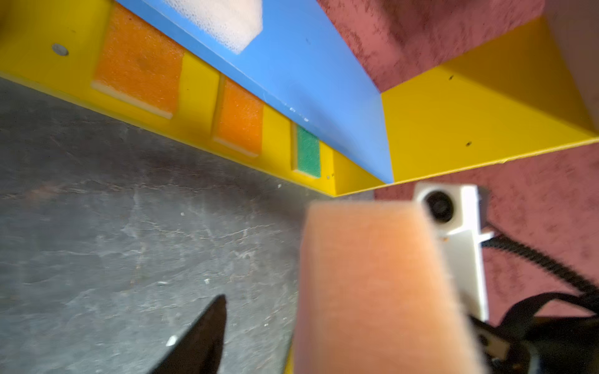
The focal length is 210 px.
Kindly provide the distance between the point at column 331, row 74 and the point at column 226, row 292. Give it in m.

0.303 metres

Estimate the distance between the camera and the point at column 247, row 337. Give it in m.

0.277 metres

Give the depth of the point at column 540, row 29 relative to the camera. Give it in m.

0.316 metres

